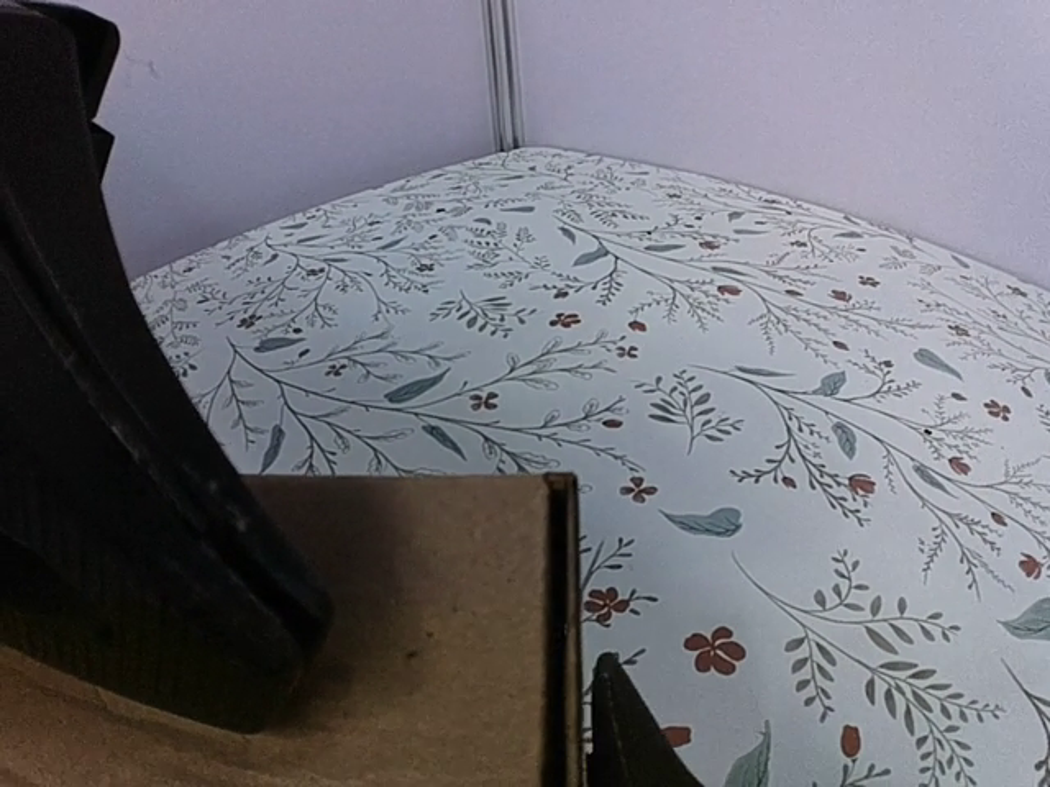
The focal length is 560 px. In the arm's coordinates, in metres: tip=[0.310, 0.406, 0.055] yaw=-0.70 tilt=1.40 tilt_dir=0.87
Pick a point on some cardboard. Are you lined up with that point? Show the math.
Cardboard: pixel (443, 681)
Spot straight below the gripper: (533, 677)
Offset right in the picture ~ -0.008 m
Offset up in the picture ~ -0.025 m
Picture right, in the arm's axes = (cos(yaw), sin(yaw)) = (cos(-0.70), sin(-0.70)) = (0.765, -0.644)
Picture up, in the arm's axes = (-sin(yaw), cos(yaw)) = (0.644, 0.765)
Move = offset right * picture right + offset up * picture up = -0.008 * (0.765, -0.644) + (-0.025) * (0.644, 0.765) = (-0.022, -0.014) m
Goal = tip + move = (0.310, 0.406) + (-0.022, -0.014) = (0.288, 0.392) m
Length of the move = sqrt((-0.022)**2 + (-0.014)**2) = 0.026 m
Lined up (within 0.02 m)? 0.026 >= 0.02, so no
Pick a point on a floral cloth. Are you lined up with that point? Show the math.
Floral cloth: pixel (793, 397)
Spot straight below the gripper: (533, 677)
Offset right in the picture ~ 0.119 m
Offset up in the picture ~ 0.142 m
Picture right, in the arm's axes = (cos(yaw), sin(yaw)) = (cos(-0.70), sin(-0.70)) = (0.765, -0.644)
Picture up, in the arm's axes = (-sin(yaw), cos(yaw)) = (0.644, 0.765)
Move = offset right * picture right + offset up * picture up = 0.119 * (0.765, -0.644) + 0.142 * (0.644, 0.765) = (0.182, 0.032) m
Goal = tip + move = (0.310, 0.406) + (0.182, 0.032) = (0.492, 0.438) m
Length of the move = sqrt(0.182**2 + 0.032**2) = 0.185 m
Lined up (within 0.02 m)? 0.185 >= 0.02, so no
